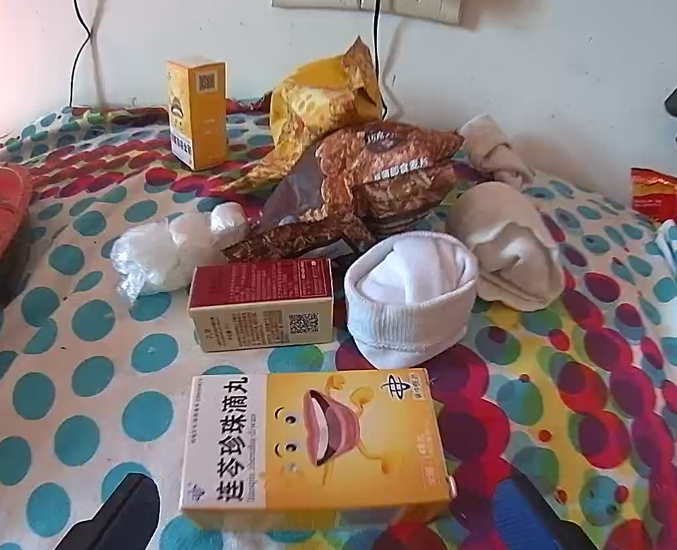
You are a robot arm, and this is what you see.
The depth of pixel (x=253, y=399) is 147 millimeters.
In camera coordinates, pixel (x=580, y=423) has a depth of 171 millimeters.
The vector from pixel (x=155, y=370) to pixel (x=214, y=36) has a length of 369 millimeters.
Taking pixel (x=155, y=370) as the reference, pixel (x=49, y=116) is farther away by 262 millimeters.
